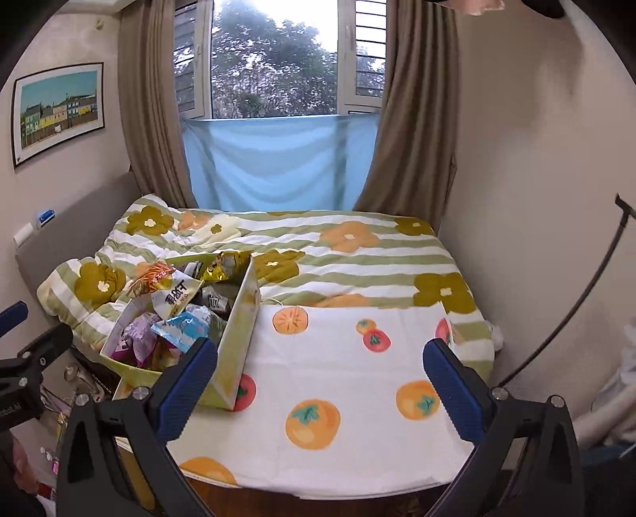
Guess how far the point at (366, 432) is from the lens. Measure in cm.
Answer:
Maybe 34.9 cm.
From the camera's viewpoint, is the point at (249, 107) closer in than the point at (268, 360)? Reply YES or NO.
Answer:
NO.
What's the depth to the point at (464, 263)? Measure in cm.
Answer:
The point at (464, 263) sits about 124.1 cm away.
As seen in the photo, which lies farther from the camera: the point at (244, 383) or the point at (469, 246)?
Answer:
The point at (469, 246) is more distant.
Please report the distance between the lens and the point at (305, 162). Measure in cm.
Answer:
The point at (305, 162) sits about 161.4 cm away.
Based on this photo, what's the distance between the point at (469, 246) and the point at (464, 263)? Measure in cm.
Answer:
Somewhere around 10.8 cm.
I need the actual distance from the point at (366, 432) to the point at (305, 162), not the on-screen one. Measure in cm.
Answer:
Best guess: 165.4 cm.
